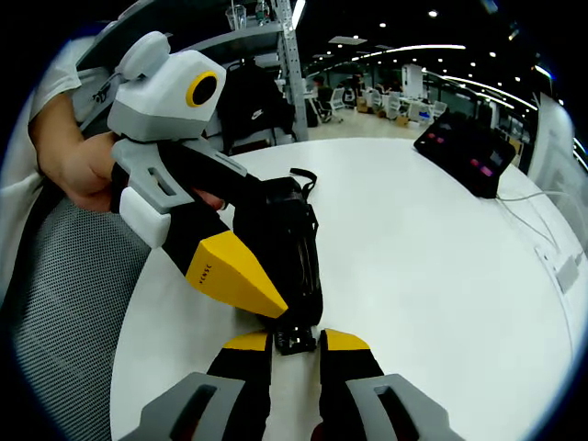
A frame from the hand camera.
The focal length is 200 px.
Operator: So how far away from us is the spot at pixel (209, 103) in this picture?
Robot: 9.3 cm.
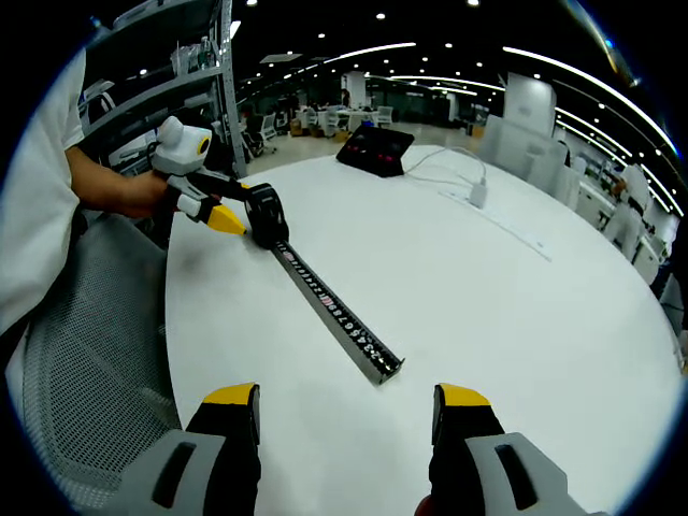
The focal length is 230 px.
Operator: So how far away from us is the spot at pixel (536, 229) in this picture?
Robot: 35.6 cm.
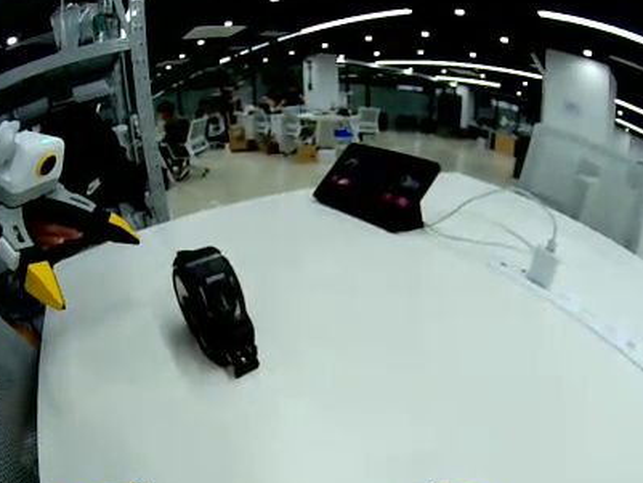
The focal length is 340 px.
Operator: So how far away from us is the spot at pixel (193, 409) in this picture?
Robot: 21.5 cm.
